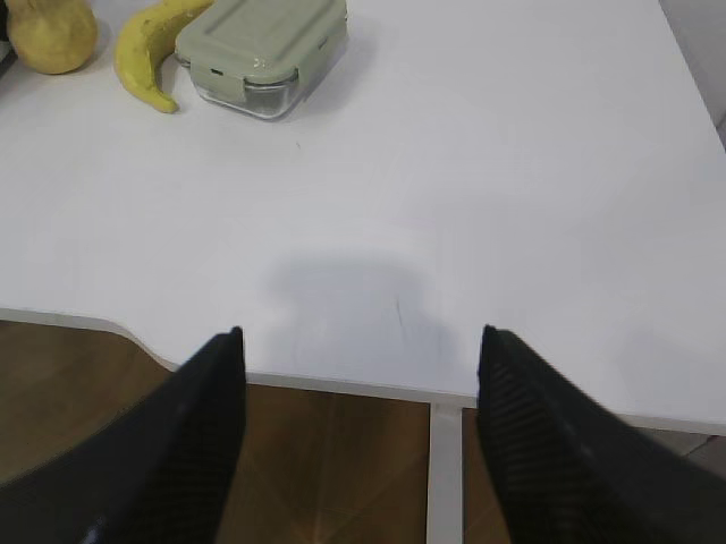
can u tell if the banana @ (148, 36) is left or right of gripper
left
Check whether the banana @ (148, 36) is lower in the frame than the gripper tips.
no
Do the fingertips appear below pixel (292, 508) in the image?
no
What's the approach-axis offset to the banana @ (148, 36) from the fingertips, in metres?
roughly 0.406 metres
